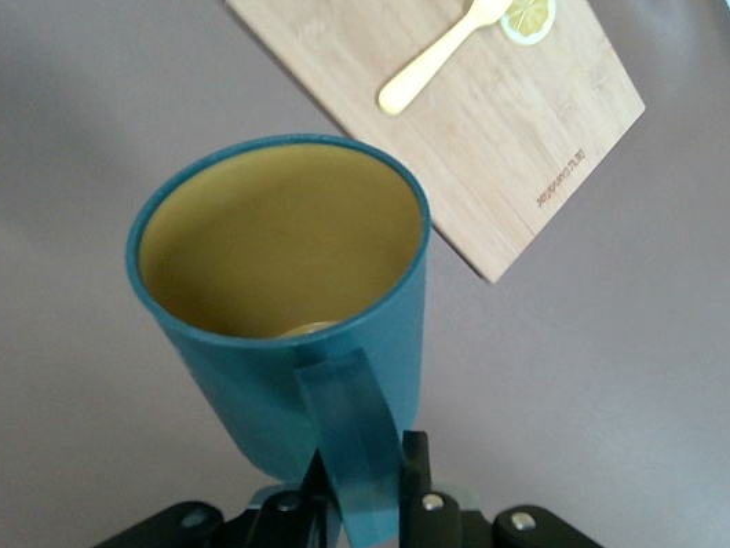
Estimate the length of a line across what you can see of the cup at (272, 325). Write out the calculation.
True span: about 10.1 cm
Opposite edges: (263, 470), (285, 135)
Span in the image = sqrt((285 - 263)^2 + (470 - 135)^2) = 336 px
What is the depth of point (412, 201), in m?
0.15
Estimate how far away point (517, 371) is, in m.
0.59
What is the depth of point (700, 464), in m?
0.79
